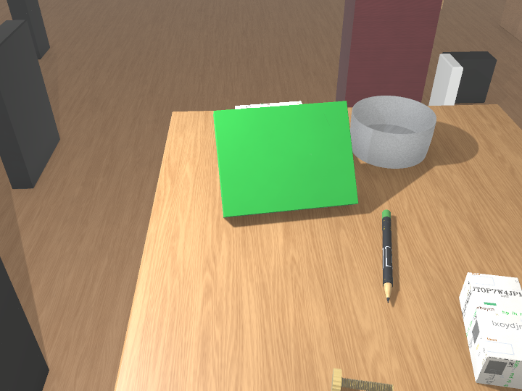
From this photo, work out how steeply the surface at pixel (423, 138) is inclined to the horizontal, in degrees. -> 89
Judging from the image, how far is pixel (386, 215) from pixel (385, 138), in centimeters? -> 11
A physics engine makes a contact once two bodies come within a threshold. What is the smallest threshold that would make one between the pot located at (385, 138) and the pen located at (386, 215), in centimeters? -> 10
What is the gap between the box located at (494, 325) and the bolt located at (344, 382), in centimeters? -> 7
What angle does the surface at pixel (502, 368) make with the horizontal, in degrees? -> 90
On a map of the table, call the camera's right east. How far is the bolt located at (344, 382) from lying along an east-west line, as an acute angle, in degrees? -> 9
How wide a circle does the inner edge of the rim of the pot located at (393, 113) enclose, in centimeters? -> 11
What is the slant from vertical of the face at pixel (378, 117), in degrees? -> 4
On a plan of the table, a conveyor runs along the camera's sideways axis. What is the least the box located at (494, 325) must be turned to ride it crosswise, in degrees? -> 10
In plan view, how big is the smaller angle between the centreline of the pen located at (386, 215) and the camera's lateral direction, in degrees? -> 79
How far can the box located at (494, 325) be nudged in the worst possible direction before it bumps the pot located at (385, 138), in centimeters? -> 22
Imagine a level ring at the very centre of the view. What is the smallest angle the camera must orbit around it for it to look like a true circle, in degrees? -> 53
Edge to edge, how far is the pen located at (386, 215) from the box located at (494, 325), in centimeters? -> 6
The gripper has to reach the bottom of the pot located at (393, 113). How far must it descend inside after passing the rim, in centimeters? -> 4
